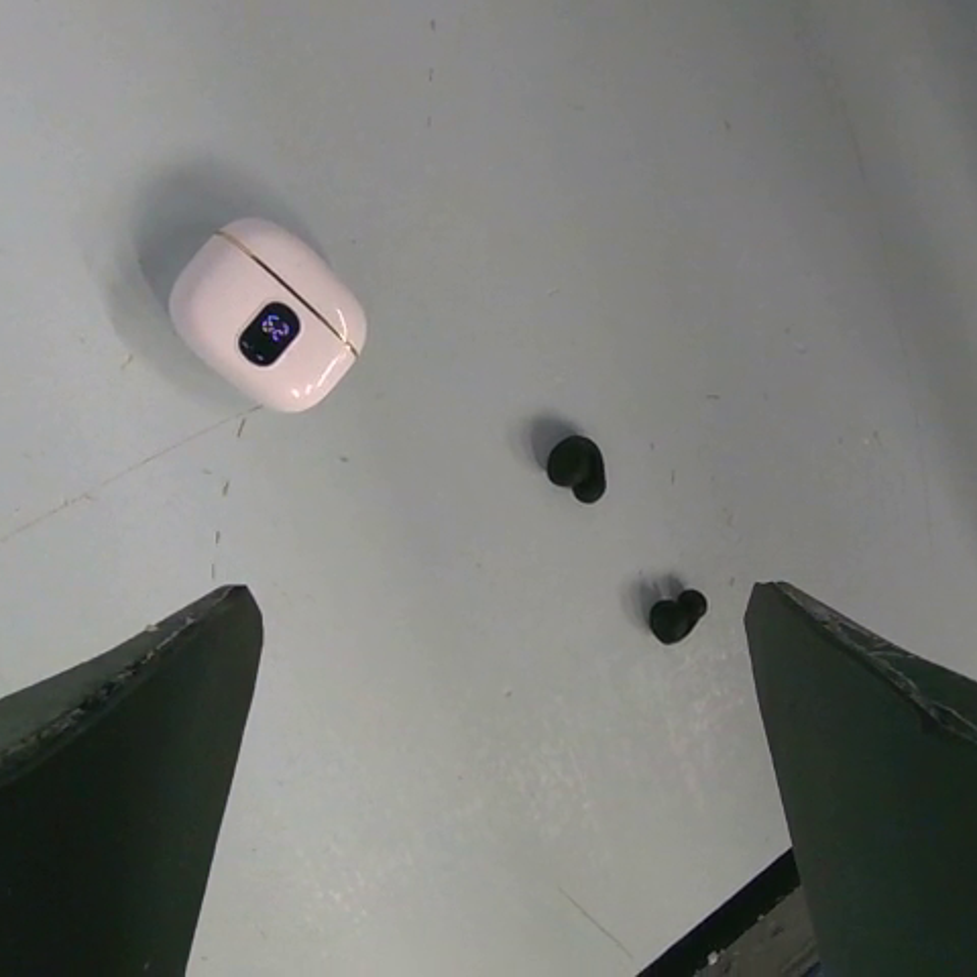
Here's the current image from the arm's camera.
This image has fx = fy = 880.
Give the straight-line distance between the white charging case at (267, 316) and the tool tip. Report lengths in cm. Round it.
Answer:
14 centimetres.
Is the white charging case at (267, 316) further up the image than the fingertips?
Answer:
Yes.
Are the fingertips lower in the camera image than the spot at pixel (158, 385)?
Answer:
Yes.
